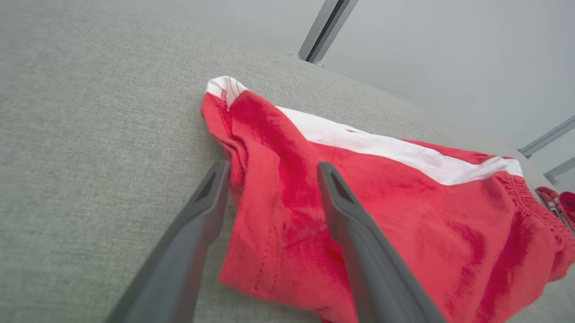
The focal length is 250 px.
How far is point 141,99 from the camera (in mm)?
168

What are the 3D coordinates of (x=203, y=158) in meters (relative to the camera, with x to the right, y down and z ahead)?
(-0.055, -0.002, 0.161)

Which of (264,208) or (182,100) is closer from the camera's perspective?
(264,208)

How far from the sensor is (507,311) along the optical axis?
6.23 inches

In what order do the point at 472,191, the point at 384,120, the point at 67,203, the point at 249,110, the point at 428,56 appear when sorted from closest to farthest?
the point at 67,203
the point at 249,110
the point at 472,191
the point at 384,120
the point at 428,56

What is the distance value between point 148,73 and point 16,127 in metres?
0.090

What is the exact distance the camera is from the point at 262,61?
27.6 cm

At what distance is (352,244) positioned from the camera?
0.072 metres

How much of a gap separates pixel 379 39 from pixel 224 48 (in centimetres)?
50.5

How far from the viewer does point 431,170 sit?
9.10 inches

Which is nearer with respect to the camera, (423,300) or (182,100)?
(423,300)

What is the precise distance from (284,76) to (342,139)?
4.44 inches

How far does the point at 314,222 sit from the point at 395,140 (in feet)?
0.422

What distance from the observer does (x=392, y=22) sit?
58.6cm

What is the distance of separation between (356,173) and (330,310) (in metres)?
0.095

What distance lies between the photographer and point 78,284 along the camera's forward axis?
0.330 feet

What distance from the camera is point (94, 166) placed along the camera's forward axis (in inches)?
5.10

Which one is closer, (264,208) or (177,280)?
(177,280)

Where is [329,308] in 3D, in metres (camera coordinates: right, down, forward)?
(0.021, 0.074, 0.128)

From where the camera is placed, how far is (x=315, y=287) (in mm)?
128

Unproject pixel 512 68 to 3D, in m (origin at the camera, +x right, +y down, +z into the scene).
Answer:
(0.681, -0.281, 0.724)

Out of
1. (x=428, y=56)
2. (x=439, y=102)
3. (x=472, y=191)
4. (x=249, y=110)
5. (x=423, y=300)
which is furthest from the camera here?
(x=439, y=102)

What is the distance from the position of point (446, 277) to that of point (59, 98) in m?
0.274
